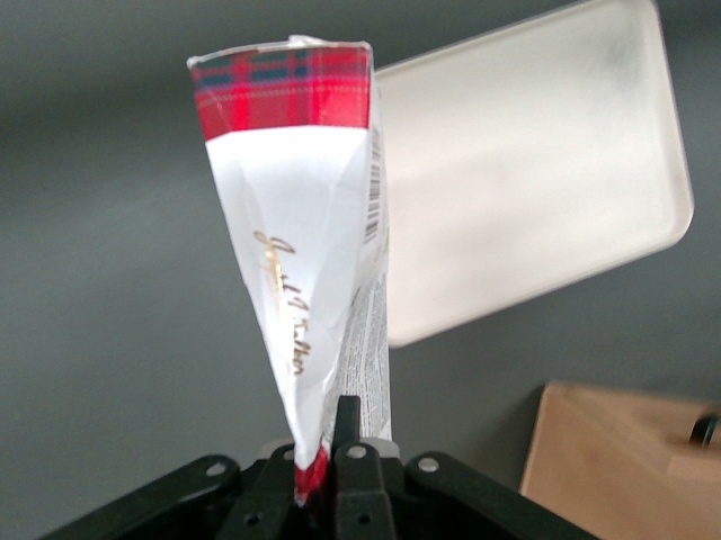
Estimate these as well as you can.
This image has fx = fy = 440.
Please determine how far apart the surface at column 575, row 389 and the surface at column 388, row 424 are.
I'd say 35.2cm.

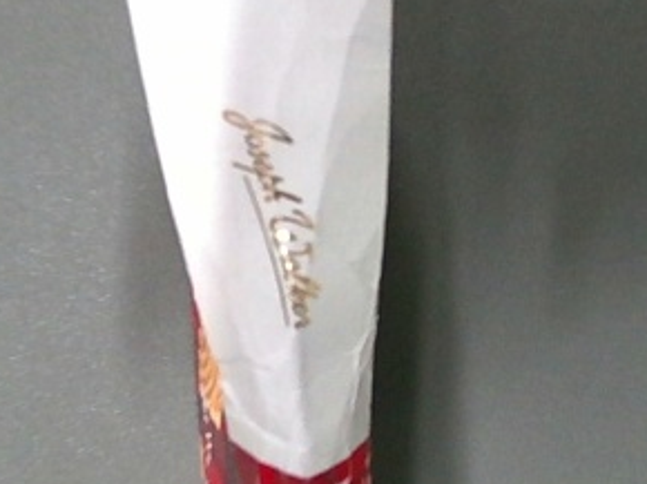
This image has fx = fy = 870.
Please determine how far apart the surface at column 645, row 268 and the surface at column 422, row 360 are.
I'd say 6.7cm.

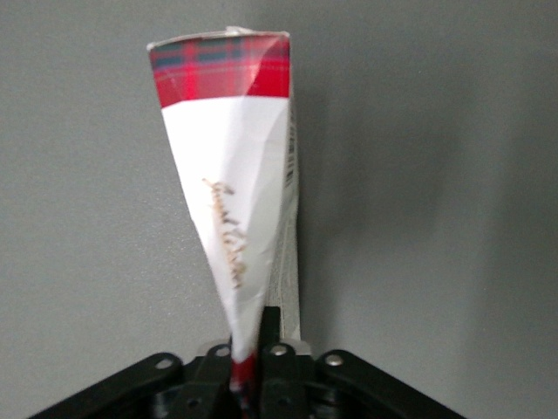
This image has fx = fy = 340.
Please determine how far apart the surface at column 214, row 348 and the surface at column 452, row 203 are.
I'd say 16.6cm.

